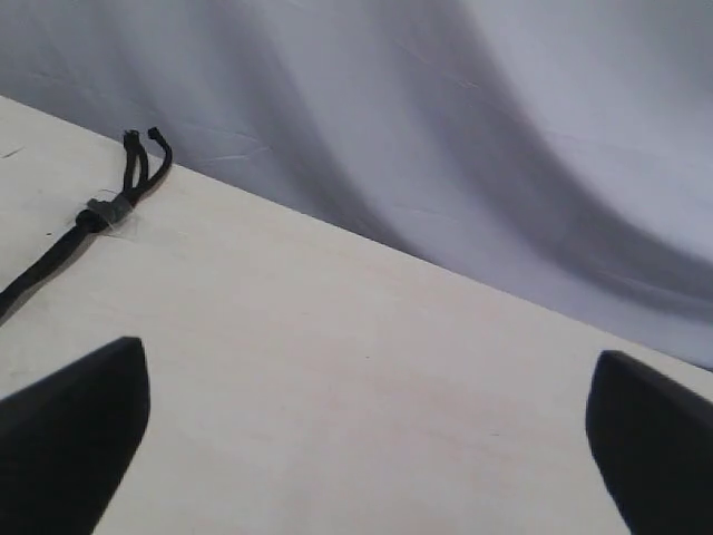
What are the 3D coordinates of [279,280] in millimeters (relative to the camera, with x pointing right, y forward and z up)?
(-77, 543, -34)

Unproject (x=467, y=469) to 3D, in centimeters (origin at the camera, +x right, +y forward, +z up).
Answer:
(9.1, 45.4, -18.4)

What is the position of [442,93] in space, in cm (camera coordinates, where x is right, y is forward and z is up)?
(13.3, 84.8, 23.5)

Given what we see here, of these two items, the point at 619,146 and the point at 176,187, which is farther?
the point at 619,146

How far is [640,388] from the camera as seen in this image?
10.1cm

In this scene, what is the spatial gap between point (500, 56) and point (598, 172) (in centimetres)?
23.5

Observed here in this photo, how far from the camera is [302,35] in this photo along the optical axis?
0.859 metres

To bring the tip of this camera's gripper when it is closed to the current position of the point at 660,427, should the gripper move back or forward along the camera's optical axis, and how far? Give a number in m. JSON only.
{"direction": "back", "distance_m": 0.025}

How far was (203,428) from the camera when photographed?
41.2cm

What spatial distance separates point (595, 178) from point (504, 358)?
425 mm

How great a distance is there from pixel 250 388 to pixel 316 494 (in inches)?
3.86

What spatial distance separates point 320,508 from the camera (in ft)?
1.295

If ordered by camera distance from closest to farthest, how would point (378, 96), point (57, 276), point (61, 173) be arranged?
point (57, 276), point (61, 173), point (378, 96)

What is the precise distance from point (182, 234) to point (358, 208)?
495 millimetres

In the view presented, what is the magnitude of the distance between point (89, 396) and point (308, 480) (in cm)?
34.4

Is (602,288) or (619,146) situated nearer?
(619,146)

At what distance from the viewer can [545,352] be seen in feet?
1.907

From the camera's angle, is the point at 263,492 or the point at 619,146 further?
the point at 619,146

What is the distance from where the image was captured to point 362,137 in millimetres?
929

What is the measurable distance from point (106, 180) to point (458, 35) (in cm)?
51.4

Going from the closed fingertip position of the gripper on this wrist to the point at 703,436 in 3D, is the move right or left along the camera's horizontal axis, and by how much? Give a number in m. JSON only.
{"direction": "right", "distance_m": 0.052}

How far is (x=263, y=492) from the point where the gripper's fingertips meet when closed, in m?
0.313

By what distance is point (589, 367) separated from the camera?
58.7 centimetres

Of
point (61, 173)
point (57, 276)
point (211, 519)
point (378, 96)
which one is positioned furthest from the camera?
point (378, 96)

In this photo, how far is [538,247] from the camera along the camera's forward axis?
960 millimetres

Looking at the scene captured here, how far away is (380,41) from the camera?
2.728 ft

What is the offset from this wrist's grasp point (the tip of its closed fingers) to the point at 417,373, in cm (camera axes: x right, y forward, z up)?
(5.5, 38.9, -8.5)
